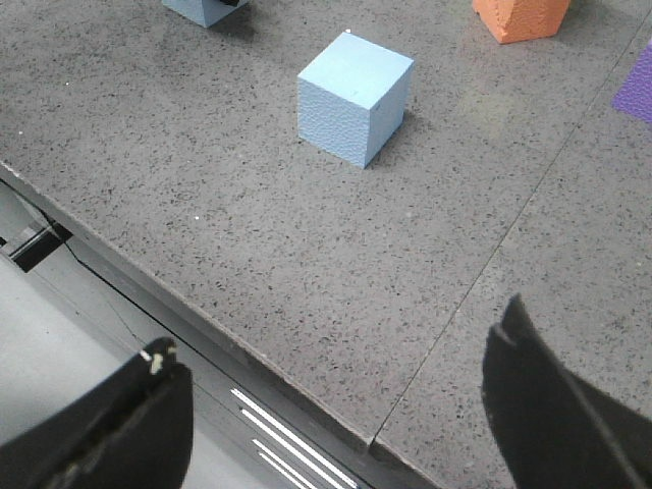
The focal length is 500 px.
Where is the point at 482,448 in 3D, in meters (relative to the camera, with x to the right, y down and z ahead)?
(0.085, 0.115, 0.270)

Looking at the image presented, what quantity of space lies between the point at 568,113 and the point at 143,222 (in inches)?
13.63

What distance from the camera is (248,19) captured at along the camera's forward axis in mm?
477

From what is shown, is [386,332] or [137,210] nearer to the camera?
[386,332]

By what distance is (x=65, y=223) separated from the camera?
365 mm

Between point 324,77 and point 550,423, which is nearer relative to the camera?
point 550,423

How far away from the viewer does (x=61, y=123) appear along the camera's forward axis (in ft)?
1.293

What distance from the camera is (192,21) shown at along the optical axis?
1.551 ft

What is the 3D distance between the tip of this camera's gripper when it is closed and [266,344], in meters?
0.189

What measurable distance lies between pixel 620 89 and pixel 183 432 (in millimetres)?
465

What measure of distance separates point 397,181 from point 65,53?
1.023 ft

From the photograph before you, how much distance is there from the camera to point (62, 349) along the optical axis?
1139 millimetres

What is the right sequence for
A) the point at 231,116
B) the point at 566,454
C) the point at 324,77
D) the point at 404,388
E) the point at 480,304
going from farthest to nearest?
the point at 231,116, the point at 324,77, the point at 480,304, the point at 404,388, the point at 566,454

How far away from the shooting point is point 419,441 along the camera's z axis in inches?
10.67

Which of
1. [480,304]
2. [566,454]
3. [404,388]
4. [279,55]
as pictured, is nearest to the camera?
[566,454]

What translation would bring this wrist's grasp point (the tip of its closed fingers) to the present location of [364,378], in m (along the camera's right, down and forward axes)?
(0.021, 0.052, 0.173)

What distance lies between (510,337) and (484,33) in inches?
17.35

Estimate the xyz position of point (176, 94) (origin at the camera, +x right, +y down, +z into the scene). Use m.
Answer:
(-0.121, -0.115, 0.418)

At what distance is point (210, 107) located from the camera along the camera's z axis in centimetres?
41.0

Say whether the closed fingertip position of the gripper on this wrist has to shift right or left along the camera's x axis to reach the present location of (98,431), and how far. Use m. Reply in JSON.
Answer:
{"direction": "left", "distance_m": 0.037}

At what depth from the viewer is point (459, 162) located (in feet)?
1.260

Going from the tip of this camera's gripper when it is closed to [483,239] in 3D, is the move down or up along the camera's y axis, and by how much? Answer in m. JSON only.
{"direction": "up", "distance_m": 0.027}

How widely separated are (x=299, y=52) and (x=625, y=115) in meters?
0.281

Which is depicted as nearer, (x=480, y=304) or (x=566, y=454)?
(x=566, y=454)

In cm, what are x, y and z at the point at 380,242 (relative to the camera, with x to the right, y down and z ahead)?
(3.9, 0.7, 34.1)

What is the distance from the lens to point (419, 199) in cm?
36.3

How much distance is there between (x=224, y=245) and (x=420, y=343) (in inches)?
5.59
